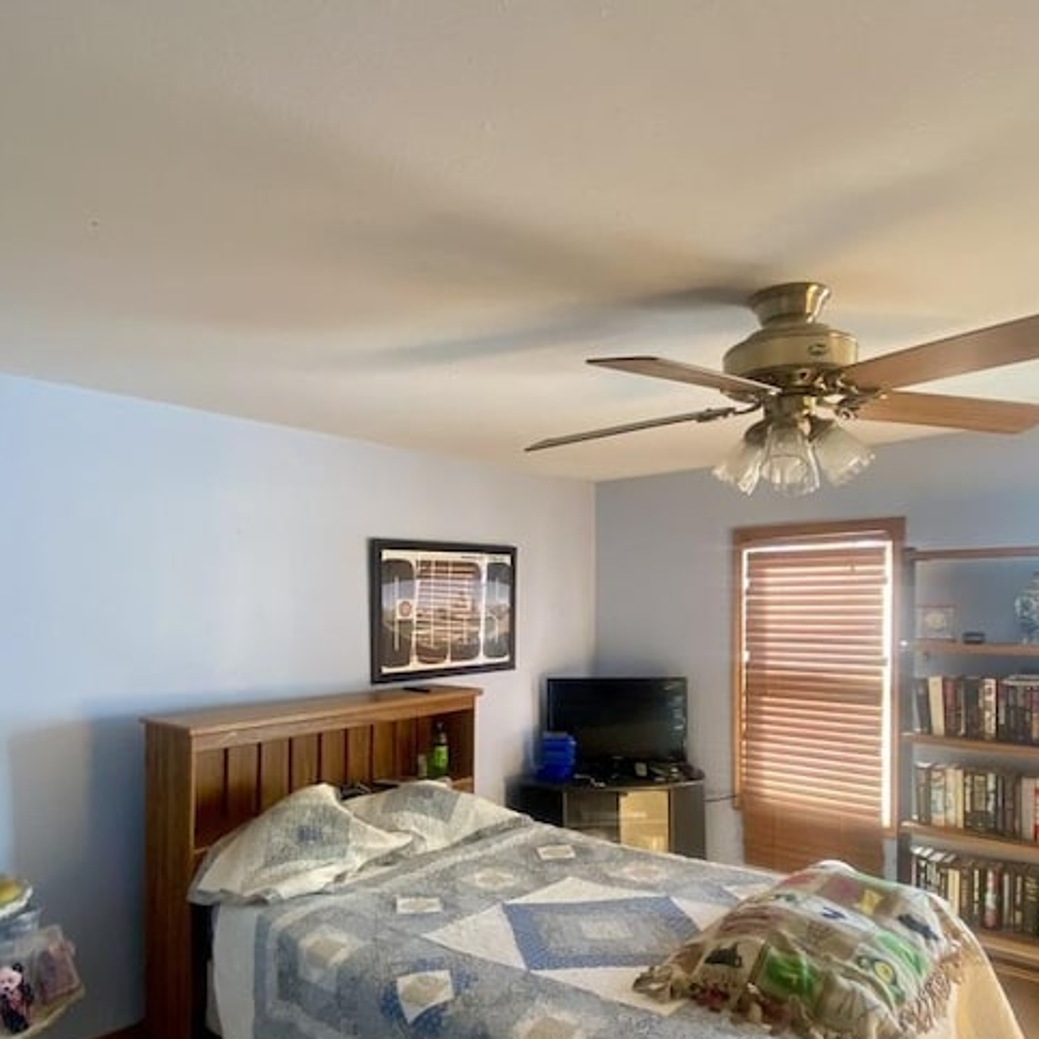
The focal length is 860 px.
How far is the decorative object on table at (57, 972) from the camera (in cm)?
244.7
